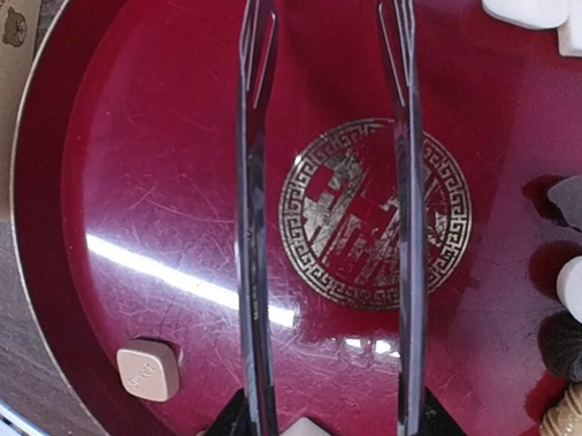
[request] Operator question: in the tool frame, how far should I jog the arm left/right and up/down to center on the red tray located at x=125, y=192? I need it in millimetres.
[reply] left: 85, up: 29
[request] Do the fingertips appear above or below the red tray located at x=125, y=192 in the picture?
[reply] Below
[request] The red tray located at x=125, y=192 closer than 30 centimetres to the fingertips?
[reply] Yes
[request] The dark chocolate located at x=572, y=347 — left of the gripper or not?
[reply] No
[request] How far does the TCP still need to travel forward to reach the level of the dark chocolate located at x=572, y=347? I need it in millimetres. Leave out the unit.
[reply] 25
